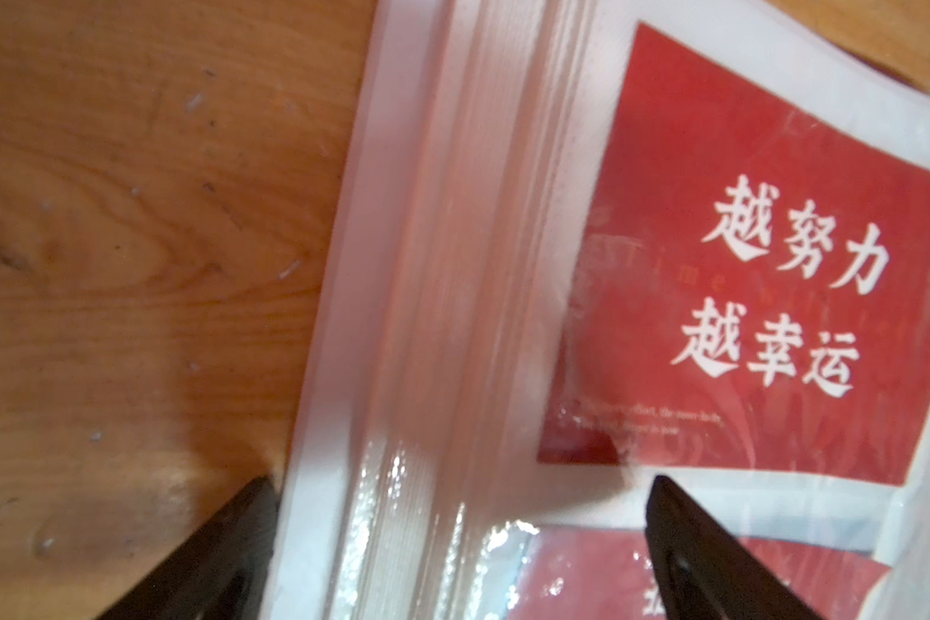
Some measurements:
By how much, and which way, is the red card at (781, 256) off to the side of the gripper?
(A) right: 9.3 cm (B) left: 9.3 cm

A

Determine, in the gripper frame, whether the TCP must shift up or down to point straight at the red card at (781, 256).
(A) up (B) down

A

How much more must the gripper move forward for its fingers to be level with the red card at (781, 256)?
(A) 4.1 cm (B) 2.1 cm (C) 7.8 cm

A

